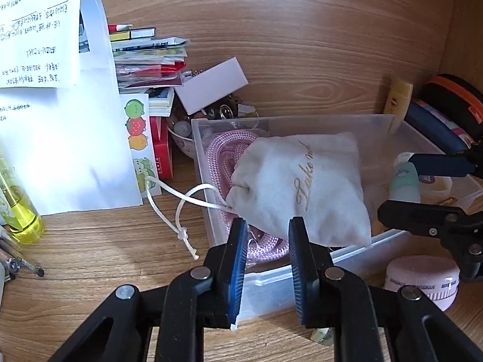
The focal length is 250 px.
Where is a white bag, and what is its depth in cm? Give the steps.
Location: (307, 176)
Edge pixels: (227, 194), (362, 189)
Span in pixels = sqrt((362 - 227)^2 + (194 - 189)^2) = 135 px
True span ≈ 8.7 cm
Depth = focal length * true span / span in pixels = 250 * 8.7 / 135 = 16.1 cm
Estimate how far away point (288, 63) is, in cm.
33.9
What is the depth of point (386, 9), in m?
0.33
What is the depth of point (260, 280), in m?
0.11
